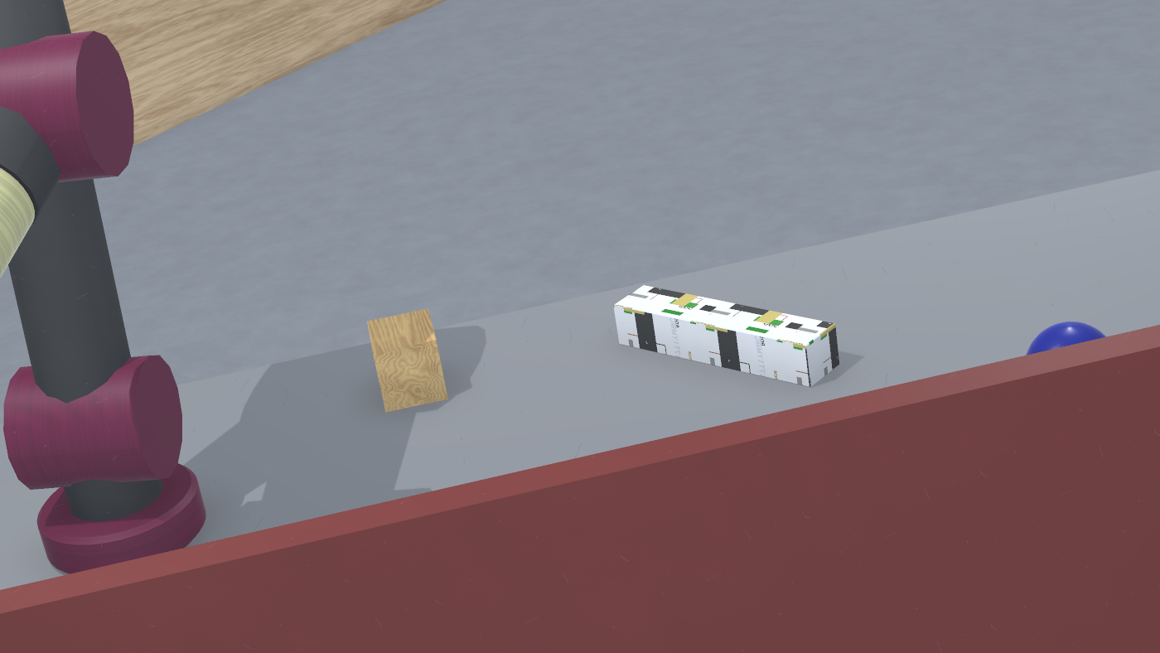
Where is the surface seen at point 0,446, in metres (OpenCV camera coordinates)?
(-0.489, 0.101, 1.655)

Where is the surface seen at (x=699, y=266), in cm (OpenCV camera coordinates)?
(21.5, -10.8, 353.1)

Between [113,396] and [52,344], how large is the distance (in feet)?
0.183

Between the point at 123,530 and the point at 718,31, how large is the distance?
352.9cm

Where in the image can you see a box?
[727,335]

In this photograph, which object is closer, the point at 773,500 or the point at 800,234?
the point at 773,500

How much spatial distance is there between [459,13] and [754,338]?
3822 mm

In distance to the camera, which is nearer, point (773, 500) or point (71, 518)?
point (773, 500)

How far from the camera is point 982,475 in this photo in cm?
89.7

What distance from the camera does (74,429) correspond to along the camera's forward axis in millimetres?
1396

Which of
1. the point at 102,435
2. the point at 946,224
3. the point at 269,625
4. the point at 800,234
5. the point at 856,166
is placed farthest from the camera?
the point at 856,166

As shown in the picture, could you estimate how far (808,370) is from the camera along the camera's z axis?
1.529 metres

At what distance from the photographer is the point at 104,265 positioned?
4.582ft

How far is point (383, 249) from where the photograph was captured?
12.561 ft

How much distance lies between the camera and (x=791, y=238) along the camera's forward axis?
3.584 m

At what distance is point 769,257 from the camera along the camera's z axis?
1.771 metres

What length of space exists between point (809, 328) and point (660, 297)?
149mm

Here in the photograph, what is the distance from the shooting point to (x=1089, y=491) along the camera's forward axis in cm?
91.3
